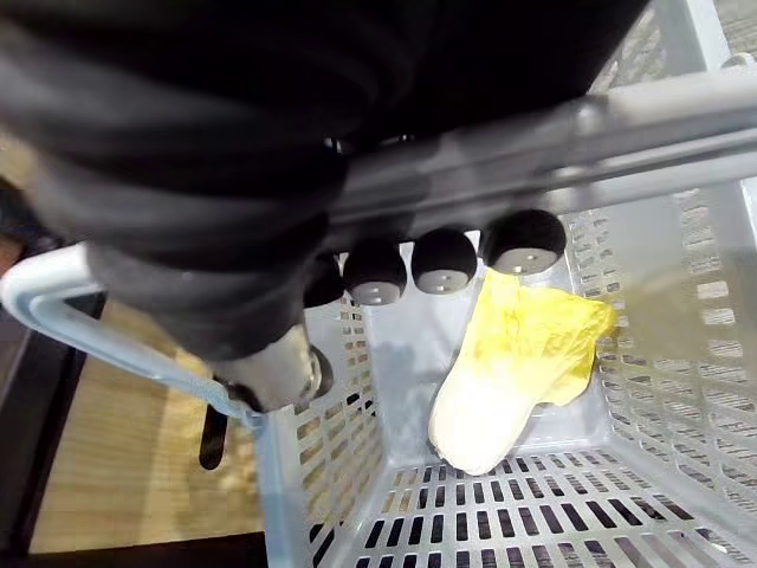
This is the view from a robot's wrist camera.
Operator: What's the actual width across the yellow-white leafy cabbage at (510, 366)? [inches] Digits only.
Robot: 3.8
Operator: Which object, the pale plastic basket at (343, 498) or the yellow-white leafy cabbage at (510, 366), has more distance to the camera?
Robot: yellow-white leafy cabbage
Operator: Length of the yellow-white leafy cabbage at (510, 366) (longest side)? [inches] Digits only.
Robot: 6.4
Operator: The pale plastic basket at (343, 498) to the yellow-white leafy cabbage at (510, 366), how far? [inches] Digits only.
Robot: 6.4
